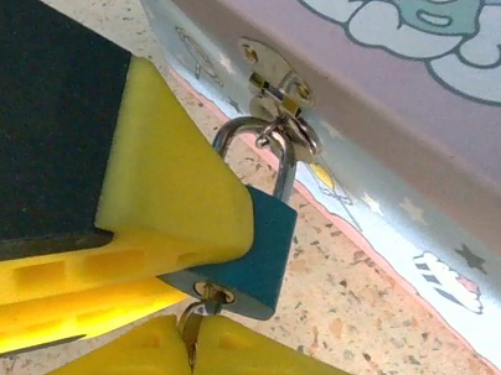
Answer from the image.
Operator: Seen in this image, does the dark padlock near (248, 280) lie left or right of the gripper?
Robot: right
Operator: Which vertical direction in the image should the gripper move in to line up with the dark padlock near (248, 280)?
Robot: up
